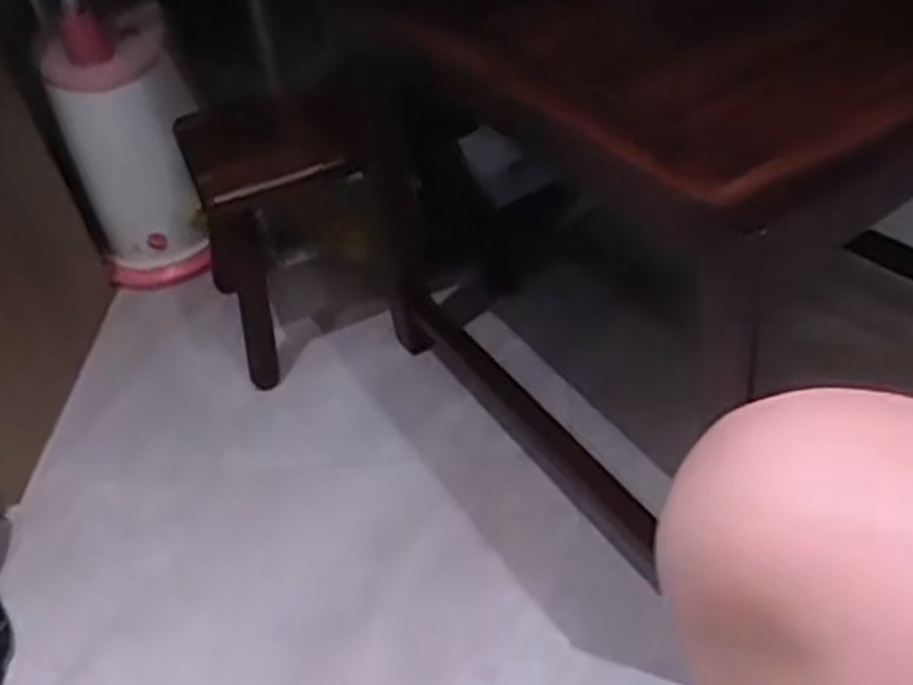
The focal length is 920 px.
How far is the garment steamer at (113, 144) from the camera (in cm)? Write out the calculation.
Opposite edges: (107, 19), (199, 272)
Physical size ≈ 36.3 cm
Size in pixels = sqrt((199 - 107)^2 + (272 - 19)^2) = 269 px
Distance from the camera = focal length * physical size / size in pixels = 920 * 36.3 / 269 = 124.1 cm
